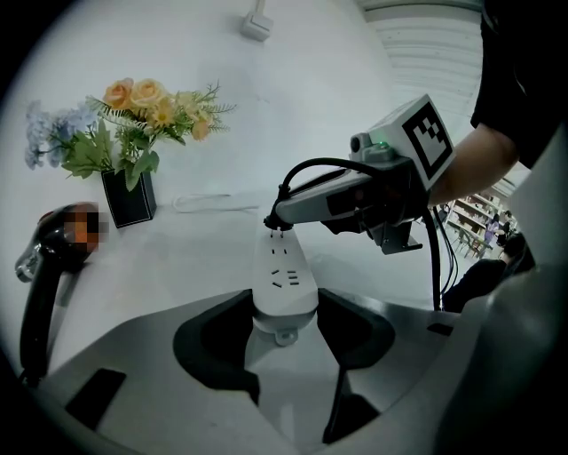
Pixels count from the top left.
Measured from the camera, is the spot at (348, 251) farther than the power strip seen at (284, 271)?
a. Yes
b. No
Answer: a.
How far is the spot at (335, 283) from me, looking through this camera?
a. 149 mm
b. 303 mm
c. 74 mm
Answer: a.
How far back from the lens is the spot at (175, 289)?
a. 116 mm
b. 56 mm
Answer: a.
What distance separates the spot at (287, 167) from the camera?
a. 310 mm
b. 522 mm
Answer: b.
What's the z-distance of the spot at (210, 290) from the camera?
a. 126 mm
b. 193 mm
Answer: a.
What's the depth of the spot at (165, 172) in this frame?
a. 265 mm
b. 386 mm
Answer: a.
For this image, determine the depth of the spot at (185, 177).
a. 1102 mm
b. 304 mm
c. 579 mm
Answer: b.
